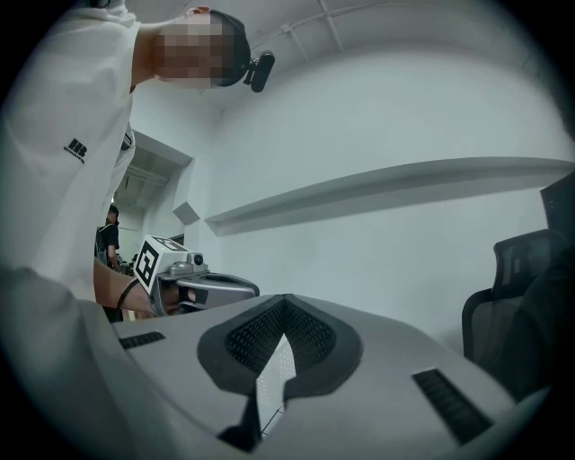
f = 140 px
Which is further into the scene, pixel [172, 189] or pixel [354, 248]?
Answer:
Pixel [172, 189].
Camera-to-pixel [263, 213] range, in inches?
Answer:
About 40.1 inches.
I'm trying to tell which is farther from the camera, pixel [317, 152] or pixel [202, 186].
Answer:
Pixel [202, 186].
the depth at pixel [300, 238], in inches?
Answer:
About 32.6 inches.
How far do you reckon pixel [300, 238] is from pixel [263, 213], in inches?
Answer:
About 14.4 inches.
